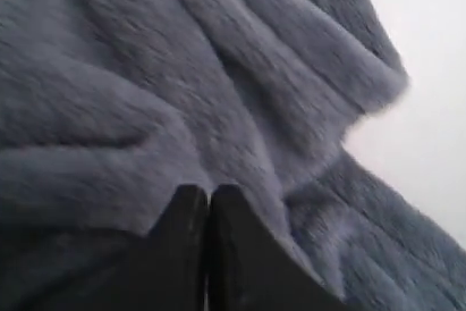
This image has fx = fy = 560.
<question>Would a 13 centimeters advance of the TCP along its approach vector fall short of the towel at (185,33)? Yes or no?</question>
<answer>no</answer>
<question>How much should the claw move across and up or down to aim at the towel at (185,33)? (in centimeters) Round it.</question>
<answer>left by 1; up by 3</answer>
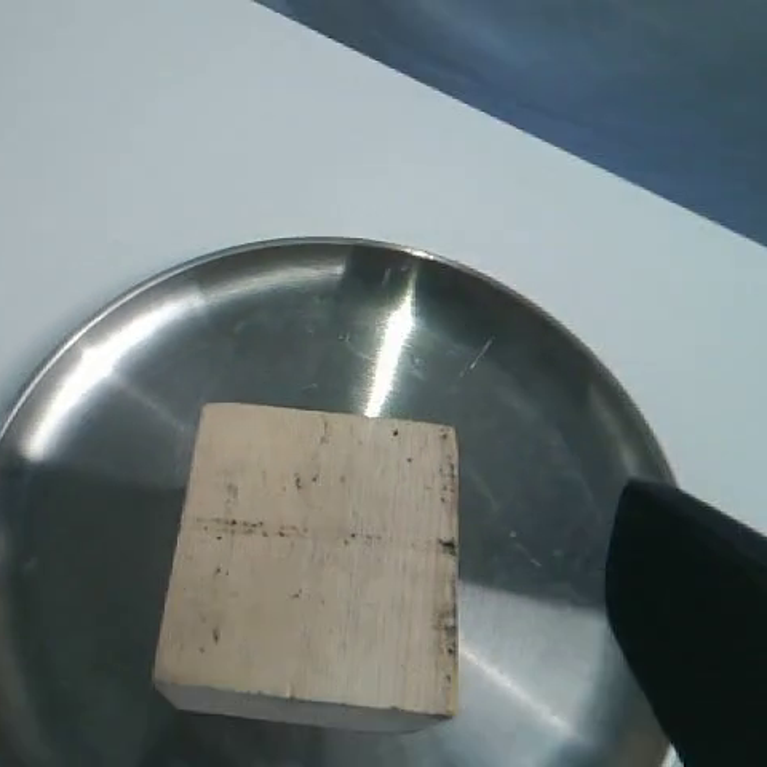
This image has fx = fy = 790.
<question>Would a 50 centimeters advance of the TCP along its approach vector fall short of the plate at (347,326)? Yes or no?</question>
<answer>no</answer>
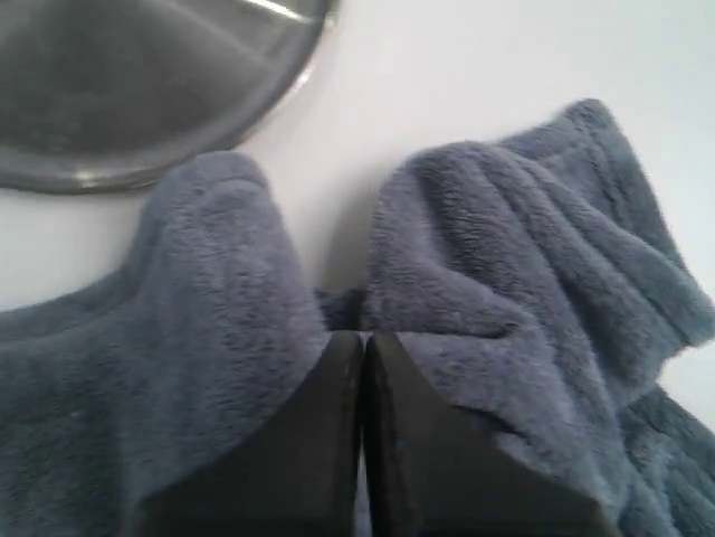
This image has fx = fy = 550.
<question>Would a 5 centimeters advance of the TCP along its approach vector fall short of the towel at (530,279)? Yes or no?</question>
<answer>yes</answer>
